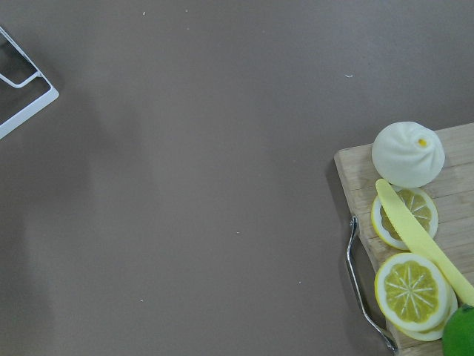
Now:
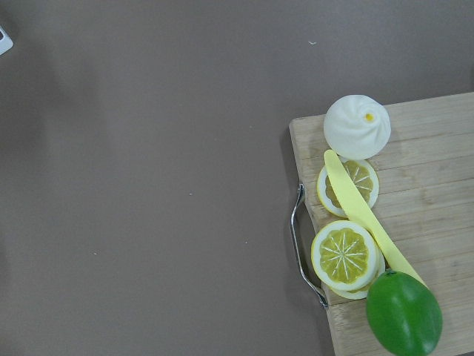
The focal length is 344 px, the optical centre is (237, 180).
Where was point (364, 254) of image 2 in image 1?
[433, 289]
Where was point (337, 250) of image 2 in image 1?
[403, 285]
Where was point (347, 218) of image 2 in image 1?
[409, 250]
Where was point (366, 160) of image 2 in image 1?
[420, 188]
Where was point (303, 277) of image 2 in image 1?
[366, 319]
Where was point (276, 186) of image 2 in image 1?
[326, 220]
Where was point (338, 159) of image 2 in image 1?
[391, 188]
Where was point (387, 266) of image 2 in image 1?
[460, 301]
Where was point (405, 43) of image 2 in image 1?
[442, 70]
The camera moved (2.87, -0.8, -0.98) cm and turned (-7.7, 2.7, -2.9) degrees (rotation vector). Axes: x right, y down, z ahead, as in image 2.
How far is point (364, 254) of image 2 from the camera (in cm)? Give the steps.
Same point in image 1: (433, 289)
Lens distortion: small
Corrected for the turn = (433, 289) rotated by (7.7, -2.7, 2.9) degrees = (402, 247)
Disparity in x = 402 - 364 = 38 px
Pixels from centre = 402 - 237 = 165 px
Depth = (focal length × move right - pixels from centre × move ahead) / disparity = (344 × 2.87 - 165 × (-0.98)) / 38 = (987.28 - (-161.7)) / 38 = 1148.98 / 38 = 30.2 cm
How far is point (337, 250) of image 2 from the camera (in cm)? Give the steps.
Same point in image 1: (403, 285)
Lens distortion: small
Corrected for the turn = (403, 285) rotated by (7.7, -2.7, 2.9) degrees = (374, 242)
Disparity in x = 374 - 337 = 37 px
Pixels from centre = 374 - 237 = 137 px
Depth = (focal length × move right - pixels from centre × move ahead) / disparity = (344 × 2.87 - 137 × (-0.98)) / 37 = (987.28 - (-134.26)) / 37 = 1121.54 / 37 = 30.3 cm
